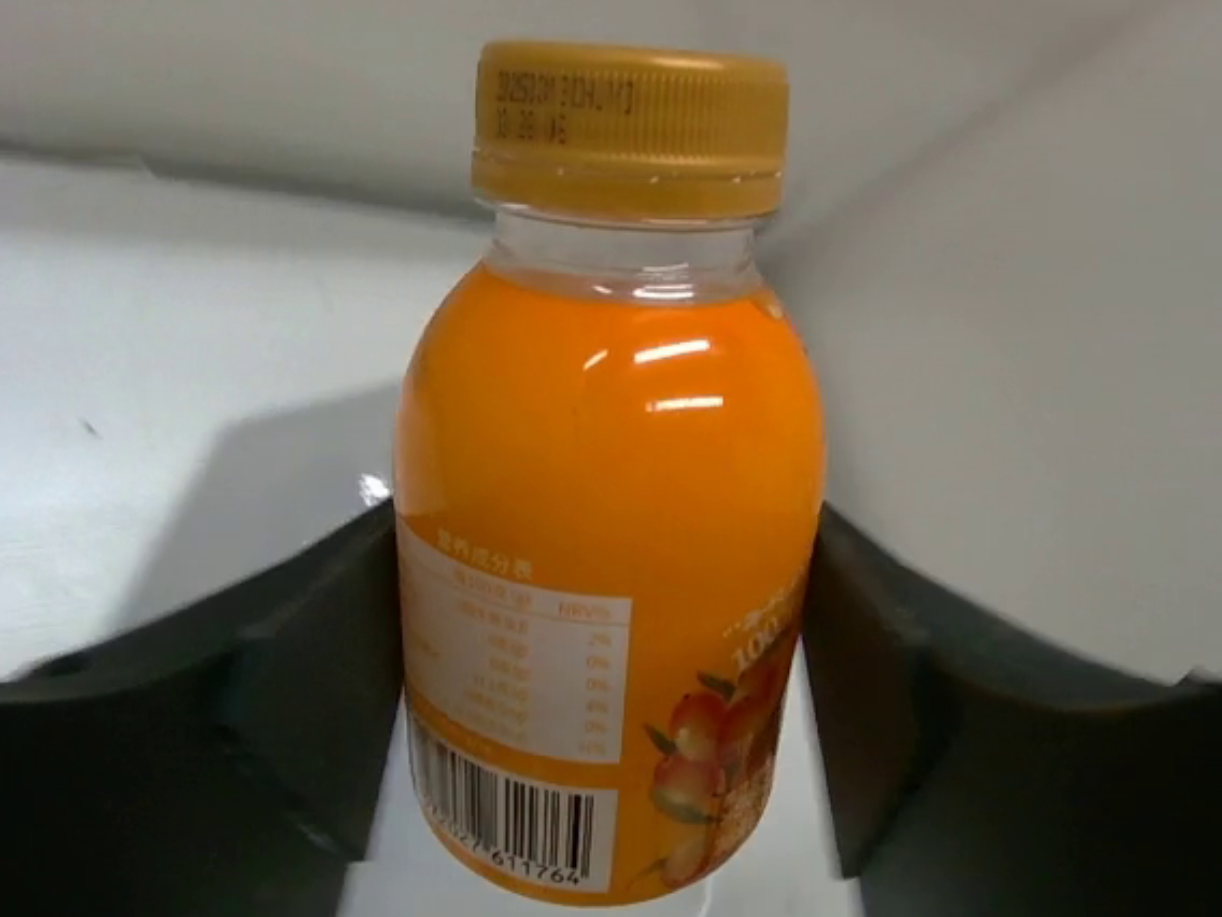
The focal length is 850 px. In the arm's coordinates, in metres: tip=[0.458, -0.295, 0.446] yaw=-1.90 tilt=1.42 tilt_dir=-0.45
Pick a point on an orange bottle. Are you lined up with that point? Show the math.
Orange bottle: at (607, 431)
Going straight down, the gripper lands at: (607, 514)
Error right in the picture ≈ -0.033 m
Error up in the picture ≈ -0.012 m (measured parallel to the ground, though from here the point appears above the landing spot)
Picture right, in the arm's axes = (cos(yaw), sin(yaw)) = (cos(-1.90), sin(-1.90)) = (-0.323, -0.946)
Picture up, in the arm's axes = (-sin(yaw), cos(yaw)) = (0.946, -0.323)
Move = error right × picture right + error up × picture up = -0.033 × (-0.323, -0.946) + (-0.012) × (0.946, -0.323) = (-0.001, 0.035) m
Goal = tip + move = (0.458, -0.295) + (-0.001, 0.035) = (0.457, -0.260) m
Length of the move = √((-0.001)² + 0.035²) = 0.035 m
Lined up (within 0.02 m)? 0.035 ≥ 0.02, so no
